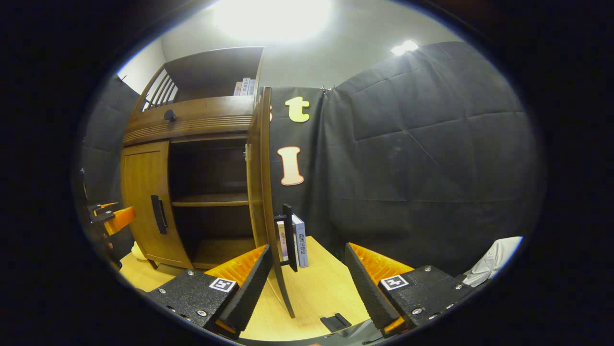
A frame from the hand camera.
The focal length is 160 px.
the point at 353,287 depth (from camera): 39.9 cm
the point at 320,233 distance from viewpoint: 114.2 cm
estimated depth of the point at 292,80: 127.3 cm
lens-to-point at 361,72 distance: 84.6 cm
the point at 291,164 distance from viewpoint: 123.4 cm
